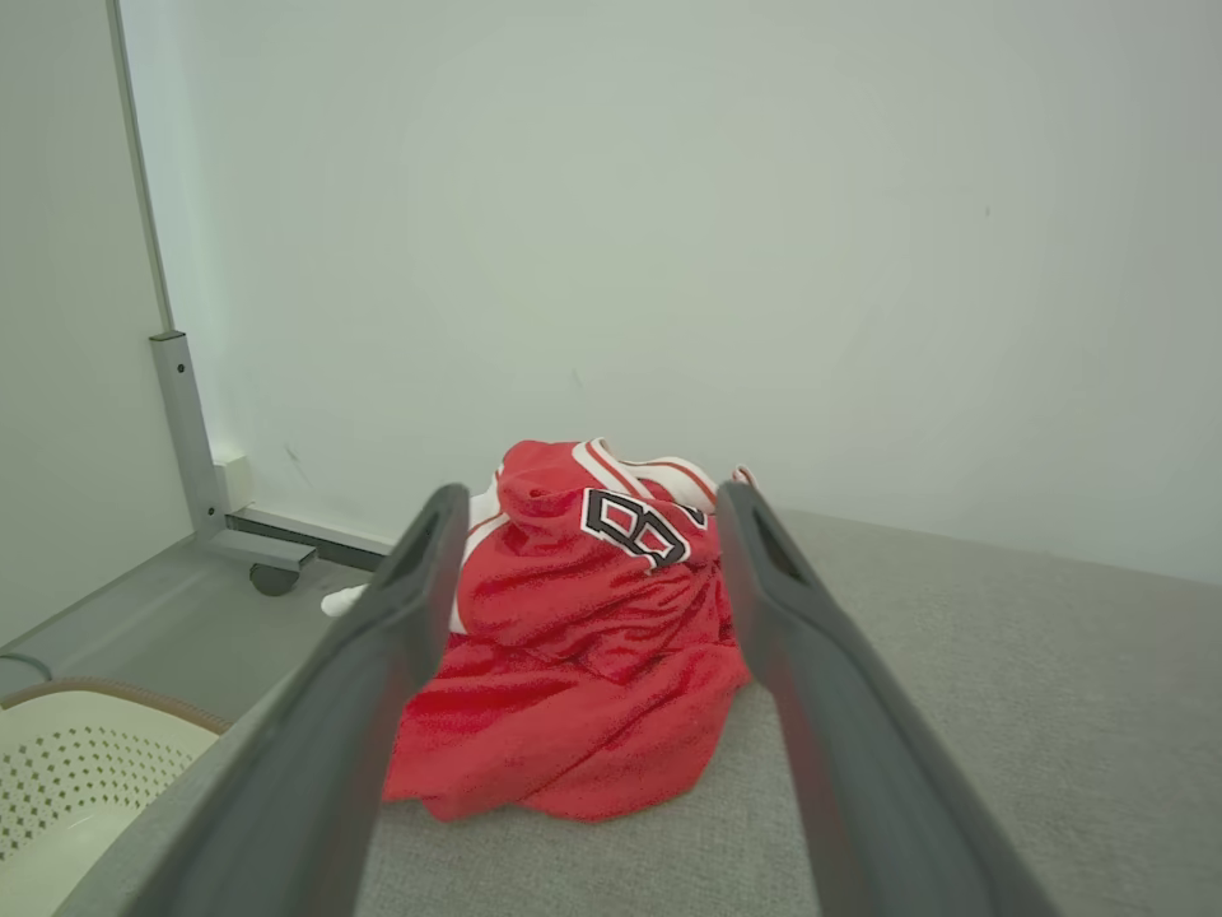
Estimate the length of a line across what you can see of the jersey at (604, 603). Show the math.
Actual span ≈ 16.5 cm
Edge pixels: (539, 811), (650, 460)
Span in pixels = √((650 - 539)² + (811 - 460)²) = 368 px
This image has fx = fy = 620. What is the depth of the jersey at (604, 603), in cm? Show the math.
Distance from the camera = focal length · actual span / span in pixels = 620 · 16.5 / 368 = 27.8 cm
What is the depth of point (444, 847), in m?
0.230
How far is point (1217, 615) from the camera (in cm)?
36.6
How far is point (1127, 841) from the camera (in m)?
0.227
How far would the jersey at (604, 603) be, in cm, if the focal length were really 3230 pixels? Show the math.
Distance from the camera = focal length · actual span / span in pixels = 3230 · 16.5 / 368 = 144.8 cm
